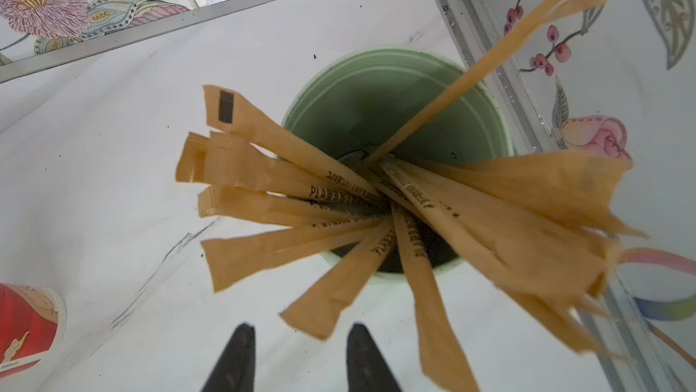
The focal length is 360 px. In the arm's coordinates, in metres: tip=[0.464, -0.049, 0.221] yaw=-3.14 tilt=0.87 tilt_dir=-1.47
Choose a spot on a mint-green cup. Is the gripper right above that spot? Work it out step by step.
Mint-green cup: pixel (361, 98)
Spot straight below the gripper: (330, 321)
Gap right in the image ~ 0.026 m
Gap up in the image ~ 0.115 m
Image right, in the arm's axes = (cos(yaw), sin(yaw)) = (cos(-3.14), sin(-3.14)) = (-1.000, -0.002)
Image up, in the arm's axes = (-sin(yaw), cos(yaw)) = (0.002, -1.000)
Move = gap right * image right + gap up * image up = 0.026 * (-1.000, -0.002) + 0.115 * (0.002, -1.000) = (-0.026, -0.115) m
Target = tip + move = (0.464, -0.049) + (-0.026, -0.115) = (0.438, -0.164) m
Length of the move = sqrt((-0.026)**2 + (-0.115)**2) = 0.118 m
Lined up (within 0.02 m)? 0.118 >= 0.02, so no
